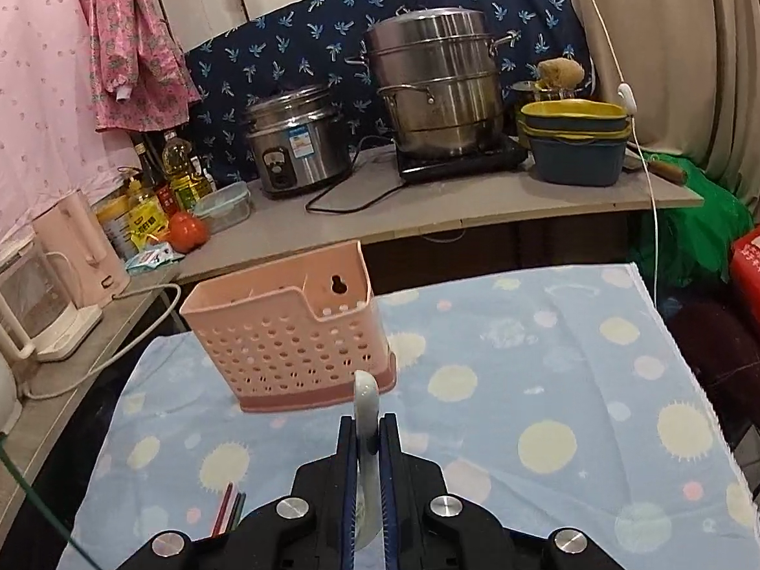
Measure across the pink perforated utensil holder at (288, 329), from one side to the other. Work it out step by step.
Physical size: about 15.7 cm
Edge pixels: (267, 263), (308, 407)
Size in the image = sqrt((308 - 267)^2 + (407 - 263)^2) = 150 px
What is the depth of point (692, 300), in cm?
71.9
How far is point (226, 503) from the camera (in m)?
0.345
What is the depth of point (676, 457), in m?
0.252
